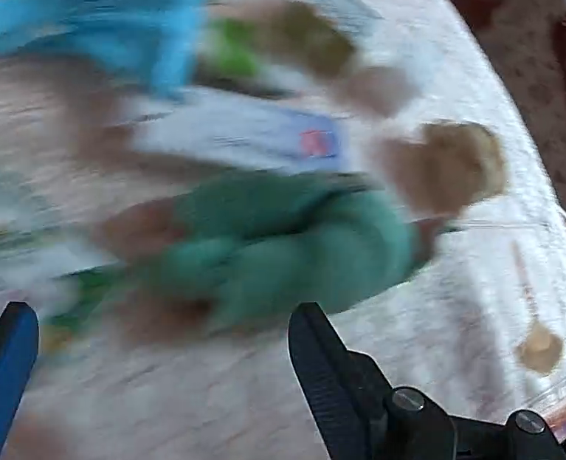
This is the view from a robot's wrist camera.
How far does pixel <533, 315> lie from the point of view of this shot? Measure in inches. 12.7 in
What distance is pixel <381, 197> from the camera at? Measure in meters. 0.207 m
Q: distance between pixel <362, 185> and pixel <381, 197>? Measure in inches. 0.4 in
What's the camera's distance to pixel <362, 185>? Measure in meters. 0.205 m
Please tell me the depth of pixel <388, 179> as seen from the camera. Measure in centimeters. 29.8 cm
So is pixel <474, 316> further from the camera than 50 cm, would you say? No
